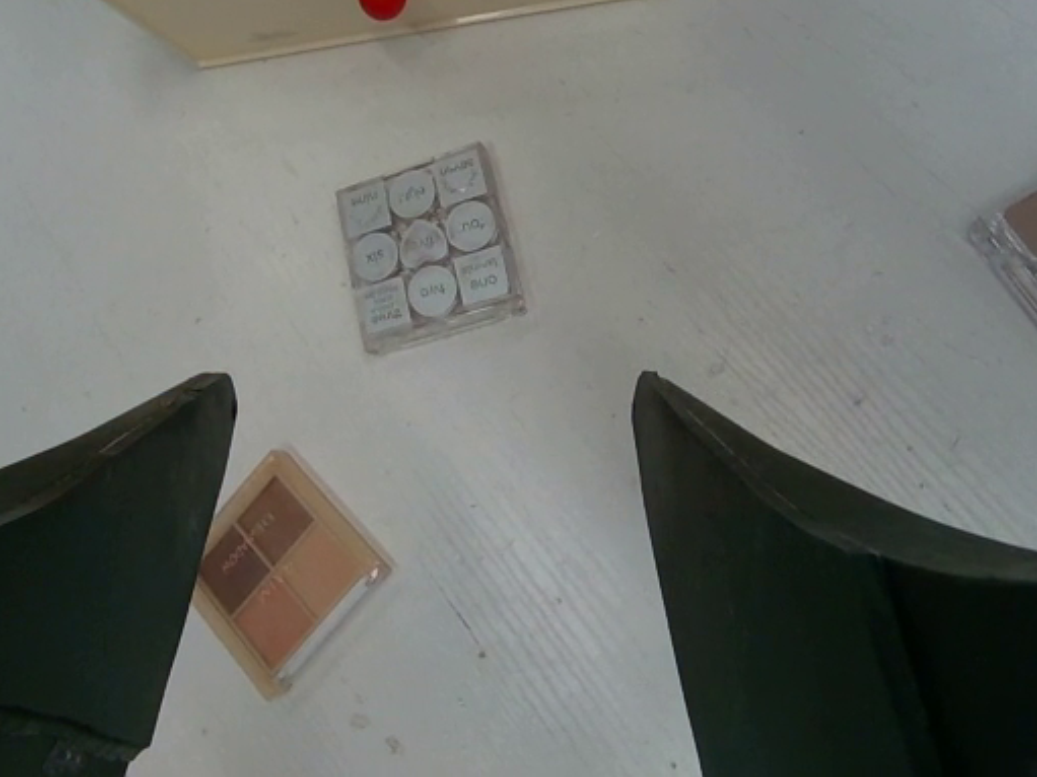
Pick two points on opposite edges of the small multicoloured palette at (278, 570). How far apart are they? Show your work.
Physical size ≈ 7.1 cm
Opposite edges: (220, 637), (334, 506)
Apparent size = √((334 - 220)² + (637 - 506)²) = 174 px
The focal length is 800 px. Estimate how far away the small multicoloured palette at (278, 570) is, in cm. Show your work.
Depth = focal length · physical size / apparent size = 800 · 7.1 / 174 = 32.6 cm
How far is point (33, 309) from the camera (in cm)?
38.3
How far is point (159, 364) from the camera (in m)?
0.354
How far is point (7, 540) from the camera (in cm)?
7.7
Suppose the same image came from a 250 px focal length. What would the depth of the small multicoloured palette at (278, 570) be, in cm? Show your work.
Depth = focal length · physical size / apparent size = 250 · 7.1 / 174 = 10.2 cm
